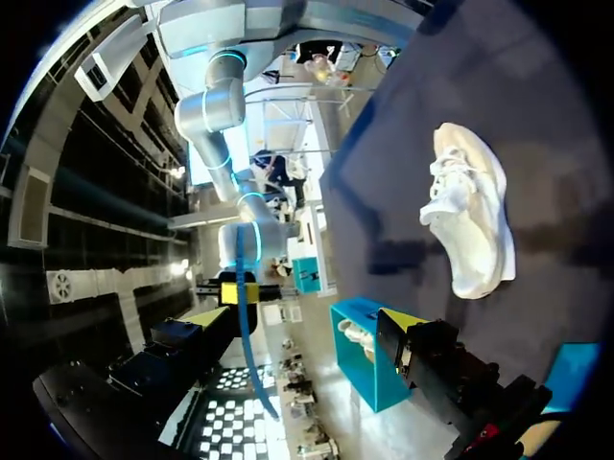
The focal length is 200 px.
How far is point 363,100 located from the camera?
1.75 m

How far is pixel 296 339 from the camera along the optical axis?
7507 mm

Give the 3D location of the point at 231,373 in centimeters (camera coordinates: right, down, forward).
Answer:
(-322.3, 608.7, 695.6)

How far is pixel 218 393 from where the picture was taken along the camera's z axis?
20.562 feet

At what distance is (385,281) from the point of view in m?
0.61

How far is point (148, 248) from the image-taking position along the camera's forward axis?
517.4 centimetres

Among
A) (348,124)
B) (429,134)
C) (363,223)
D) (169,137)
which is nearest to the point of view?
(429,134)

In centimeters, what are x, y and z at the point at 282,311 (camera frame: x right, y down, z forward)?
(-85.9, 293.4, 728.8)

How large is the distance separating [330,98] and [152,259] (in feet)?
22.34

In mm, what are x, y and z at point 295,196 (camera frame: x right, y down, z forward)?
(-188, -772, 4098)

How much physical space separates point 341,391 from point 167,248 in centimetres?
723.5

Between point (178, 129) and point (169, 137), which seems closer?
point (178, 129)

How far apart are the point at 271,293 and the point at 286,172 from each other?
3.82m

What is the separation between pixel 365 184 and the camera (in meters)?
0.66

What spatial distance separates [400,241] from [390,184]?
16.0cm

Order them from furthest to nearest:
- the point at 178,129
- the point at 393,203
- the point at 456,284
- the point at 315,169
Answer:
the point at 315,169 → the point at 393,203 → the point at 178,129 → the point at 456,284

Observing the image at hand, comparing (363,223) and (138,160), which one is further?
(138,160)

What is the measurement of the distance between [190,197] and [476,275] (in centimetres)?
858.0

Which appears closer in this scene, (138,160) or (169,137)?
(138,160)

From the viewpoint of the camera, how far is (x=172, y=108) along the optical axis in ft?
17.97

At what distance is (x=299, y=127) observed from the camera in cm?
370.1

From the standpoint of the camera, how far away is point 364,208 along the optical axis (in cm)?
69.1

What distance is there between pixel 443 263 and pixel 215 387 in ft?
32.91
